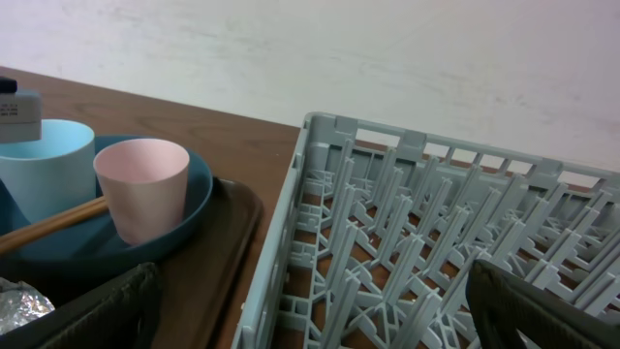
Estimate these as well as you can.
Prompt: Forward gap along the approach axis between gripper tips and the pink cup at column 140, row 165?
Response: 205 mm

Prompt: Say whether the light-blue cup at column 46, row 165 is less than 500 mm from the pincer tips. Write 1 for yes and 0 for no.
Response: 1

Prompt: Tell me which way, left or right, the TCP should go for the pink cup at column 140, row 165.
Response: Left

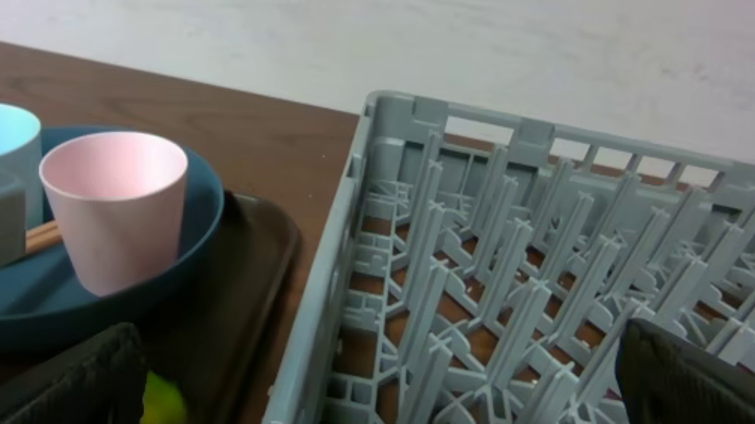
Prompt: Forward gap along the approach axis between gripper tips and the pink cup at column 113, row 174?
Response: 205 mm

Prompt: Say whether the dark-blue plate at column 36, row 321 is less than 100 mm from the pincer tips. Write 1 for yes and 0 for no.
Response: 0

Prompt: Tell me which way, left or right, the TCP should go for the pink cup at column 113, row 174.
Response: Left

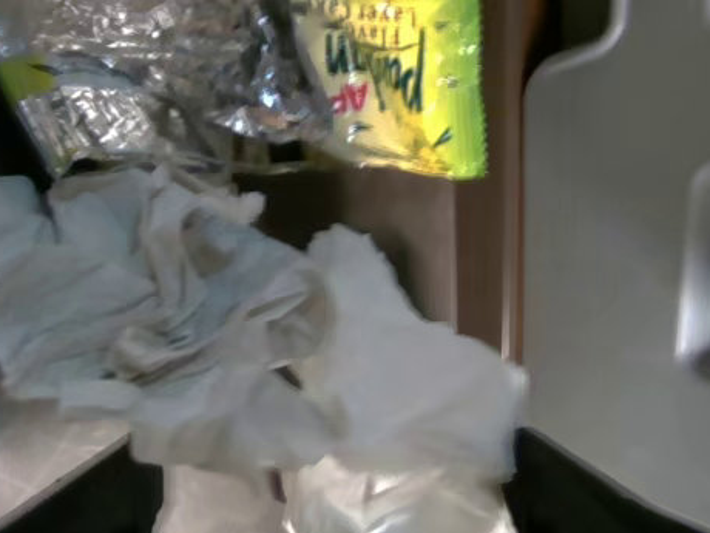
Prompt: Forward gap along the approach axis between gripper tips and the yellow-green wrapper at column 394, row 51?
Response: 86 mm

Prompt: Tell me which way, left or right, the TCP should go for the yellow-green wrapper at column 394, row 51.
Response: Right

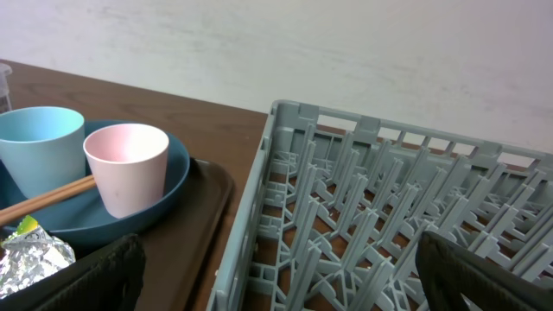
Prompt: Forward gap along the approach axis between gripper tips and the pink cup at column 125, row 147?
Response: 205 mm

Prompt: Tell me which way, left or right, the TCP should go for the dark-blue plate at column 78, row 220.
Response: Left

